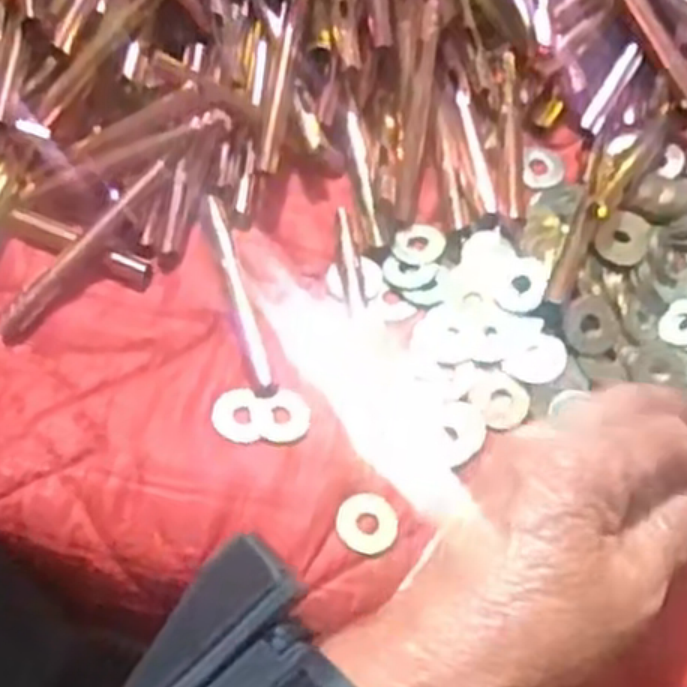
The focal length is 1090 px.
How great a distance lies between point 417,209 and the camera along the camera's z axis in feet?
1.519

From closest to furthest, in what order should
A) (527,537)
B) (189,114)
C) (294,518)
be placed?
(527,537), (294,518), (189,114)

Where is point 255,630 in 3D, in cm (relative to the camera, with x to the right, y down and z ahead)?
(-2.7, 8.7, 32.6)

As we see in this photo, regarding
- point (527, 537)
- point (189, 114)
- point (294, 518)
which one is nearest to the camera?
point (527, 537)

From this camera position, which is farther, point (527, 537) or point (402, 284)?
point (402, 284)

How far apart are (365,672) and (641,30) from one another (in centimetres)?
30.4

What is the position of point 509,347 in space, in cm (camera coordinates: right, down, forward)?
(6.3, 0.2, 42.3)

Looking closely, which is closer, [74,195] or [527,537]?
[527,537]

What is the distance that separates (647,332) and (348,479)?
134 mm

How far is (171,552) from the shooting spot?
388 millimetres

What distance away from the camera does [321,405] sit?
1.352 ft

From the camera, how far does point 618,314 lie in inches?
16.88

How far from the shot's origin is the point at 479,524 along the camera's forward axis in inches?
12.67

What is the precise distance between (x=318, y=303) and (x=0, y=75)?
15.8 cm

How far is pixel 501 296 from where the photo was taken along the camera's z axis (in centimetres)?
43.3

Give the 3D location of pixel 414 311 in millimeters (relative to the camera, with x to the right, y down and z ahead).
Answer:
(28, -13, 435)

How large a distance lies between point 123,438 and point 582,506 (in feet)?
0.561

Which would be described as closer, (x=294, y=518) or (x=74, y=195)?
(x=294, y=518)

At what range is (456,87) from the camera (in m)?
0.475

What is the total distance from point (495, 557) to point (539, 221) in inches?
7.38

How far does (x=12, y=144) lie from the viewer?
0.442 m

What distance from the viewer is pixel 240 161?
459 millimetres

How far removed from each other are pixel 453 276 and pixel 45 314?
162 millimetres
